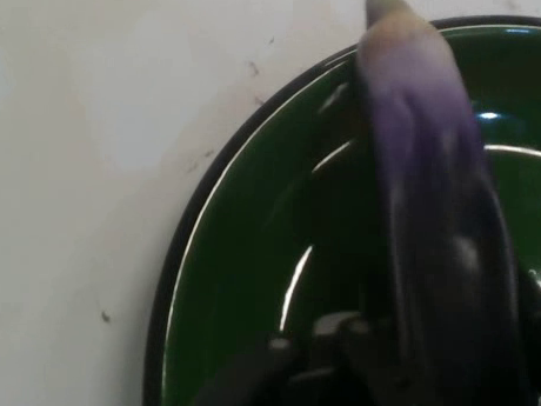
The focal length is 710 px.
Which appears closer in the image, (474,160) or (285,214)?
(474,160)

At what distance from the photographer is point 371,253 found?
0.231m

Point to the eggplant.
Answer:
[435, 168]

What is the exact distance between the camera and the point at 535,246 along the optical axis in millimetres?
236

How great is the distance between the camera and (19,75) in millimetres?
249

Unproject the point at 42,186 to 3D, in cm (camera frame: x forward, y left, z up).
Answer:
(23.5, 7.3, 0.5)

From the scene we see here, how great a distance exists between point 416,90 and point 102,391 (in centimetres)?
12.5

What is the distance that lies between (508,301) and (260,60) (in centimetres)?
14.1

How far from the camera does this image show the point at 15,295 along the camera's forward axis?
0.726ft

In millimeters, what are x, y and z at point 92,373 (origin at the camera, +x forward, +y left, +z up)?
(215, 52, -50)

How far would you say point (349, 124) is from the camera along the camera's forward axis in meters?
0.235

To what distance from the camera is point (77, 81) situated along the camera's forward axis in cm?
25.0

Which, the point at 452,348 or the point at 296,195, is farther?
the point at 296,195

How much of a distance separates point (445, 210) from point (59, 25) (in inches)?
6.46

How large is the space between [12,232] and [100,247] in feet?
0.089

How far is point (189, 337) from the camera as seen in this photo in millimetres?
206

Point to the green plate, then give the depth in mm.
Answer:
(242,274), 219 mm

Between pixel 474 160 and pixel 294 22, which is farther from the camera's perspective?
pixel 294 22

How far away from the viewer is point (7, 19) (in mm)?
257
